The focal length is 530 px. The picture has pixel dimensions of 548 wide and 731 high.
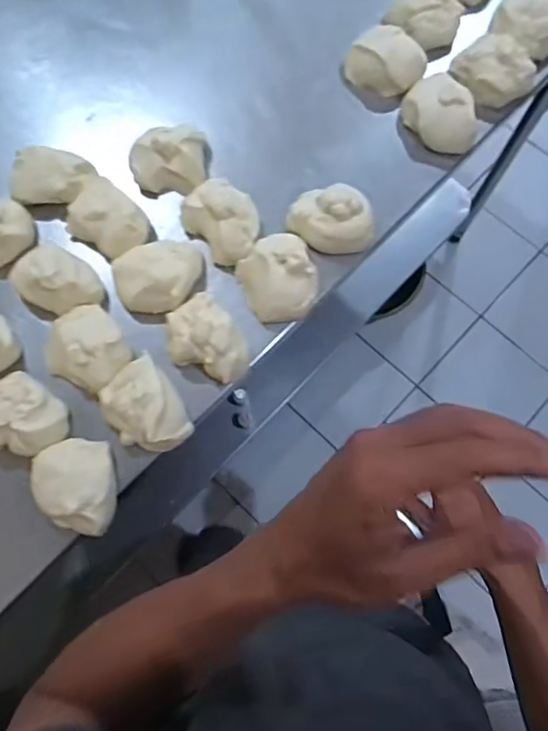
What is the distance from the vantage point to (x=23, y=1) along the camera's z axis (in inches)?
34.62

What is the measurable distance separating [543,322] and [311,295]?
1.190m

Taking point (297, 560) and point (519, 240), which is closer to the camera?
point (297, 560)

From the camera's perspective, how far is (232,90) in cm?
85.8

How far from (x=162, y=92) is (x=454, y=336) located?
112.5 cm

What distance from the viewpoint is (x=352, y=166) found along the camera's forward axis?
2.587 feet

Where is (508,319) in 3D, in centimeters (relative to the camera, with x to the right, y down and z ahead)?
(72.5, -14.2, 164.0)

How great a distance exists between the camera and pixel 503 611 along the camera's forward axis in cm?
50.0

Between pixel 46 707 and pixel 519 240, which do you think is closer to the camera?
pixel 46 707

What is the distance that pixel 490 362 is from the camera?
1.630 meters

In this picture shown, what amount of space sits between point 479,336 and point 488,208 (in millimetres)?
419

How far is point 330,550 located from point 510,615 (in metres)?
0.333

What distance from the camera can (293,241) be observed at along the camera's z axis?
708 mm

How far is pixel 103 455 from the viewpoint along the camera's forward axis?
2.165 feet

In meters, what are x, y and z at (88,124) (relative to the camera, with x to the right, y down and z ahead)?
(-0.286, -0.372, 0.822)

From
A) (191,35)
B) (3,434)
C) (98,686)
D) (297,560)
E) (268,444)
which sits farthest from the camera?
(268,444)

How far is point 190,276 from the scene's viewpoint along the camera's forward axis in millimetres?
725

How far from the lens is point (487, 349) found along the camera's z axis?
163.3 cm

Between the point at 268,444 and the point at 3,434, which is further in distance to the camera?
the point at 268,444

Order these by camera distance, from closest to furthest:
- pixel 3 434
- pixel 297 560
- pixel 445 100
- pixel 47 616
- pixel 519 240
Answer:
pixel 297 560
pixel 3 434
pixel 445 100
pixel 47 616
pixel 519 240

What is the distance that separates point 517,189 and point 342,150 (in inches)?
45.53

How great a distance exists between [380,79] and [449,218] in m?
0.826

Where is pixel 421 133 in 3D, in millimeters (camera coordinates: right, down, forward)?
(219, -345, 790)
